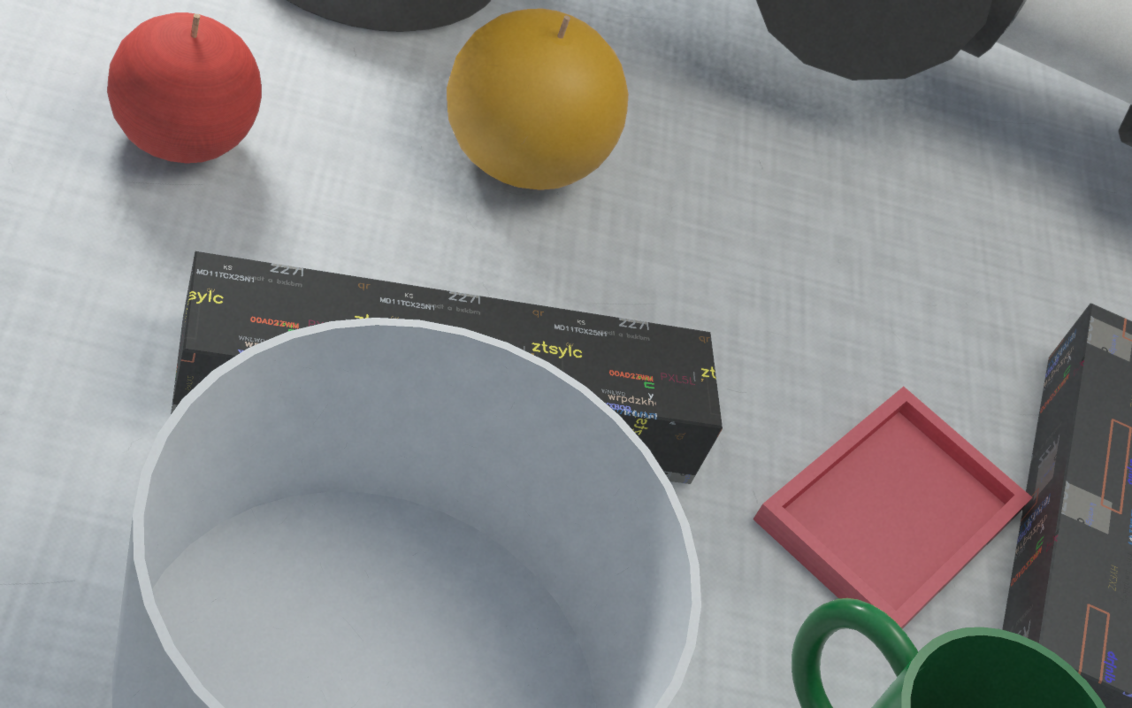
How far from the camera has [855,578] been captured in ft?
2.19

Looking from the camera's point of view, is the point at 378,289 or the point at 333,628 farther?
the point at 378,289

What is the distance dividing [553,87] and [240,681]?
0.27 meters

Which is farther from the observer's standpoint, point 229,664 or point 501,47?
point 501,47

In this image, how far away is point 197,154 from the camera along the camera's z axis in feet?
2.29

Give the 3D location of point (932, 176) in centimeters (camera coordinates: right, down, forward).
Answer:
(17.6, -8.5, 85.2)

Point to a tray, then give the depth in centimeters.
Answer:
(893, 509), 70.6 centimeters

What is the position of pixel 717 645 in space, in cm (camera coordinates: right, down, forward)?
(5.5, 10.6, 64.5)

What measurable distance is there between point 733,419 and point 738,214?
0.12 m

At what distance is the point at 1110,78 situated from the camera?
80.8 centimetres

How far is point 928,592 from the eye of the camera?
674mm

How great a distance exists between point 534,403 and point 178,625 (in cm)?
13.8

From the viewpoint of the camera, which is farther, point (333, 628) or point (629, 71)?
point (629, 71)

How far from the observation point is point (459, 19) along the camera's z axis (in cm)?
81.9

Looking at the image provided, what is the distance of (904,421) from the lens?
0.74 meters

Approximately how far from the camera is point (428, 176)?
756 millimetres

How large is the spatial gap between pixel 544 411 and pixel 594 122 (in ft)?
0.58

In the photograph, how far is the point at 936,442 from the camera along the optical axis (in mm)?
735
